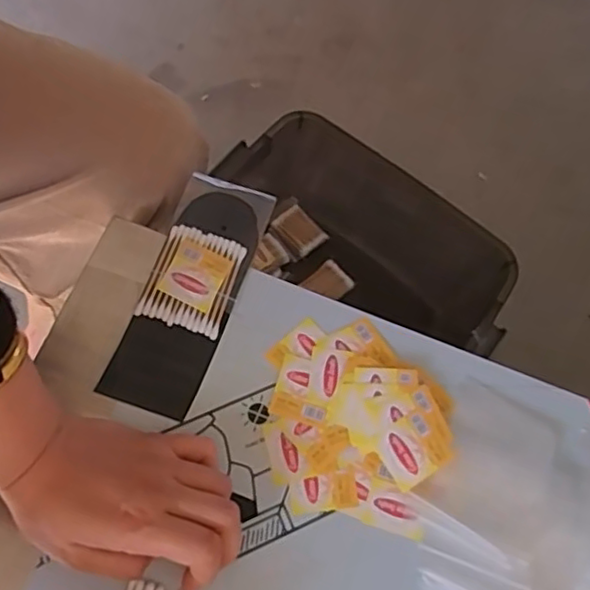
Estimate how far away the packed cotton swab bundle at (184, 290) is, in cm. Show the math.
Edge pixels: (200, 230), (168, 326)
True size ≈ 7.1 cm
Apparent size = sqrt((200 - 168)^2 + (326 - 230)^2) = 101 px
Focal length ≈ 630 px
Distance from the camera = focal length * true size / apparent size = 630 * 7.1 / 101 = 44.3 cm
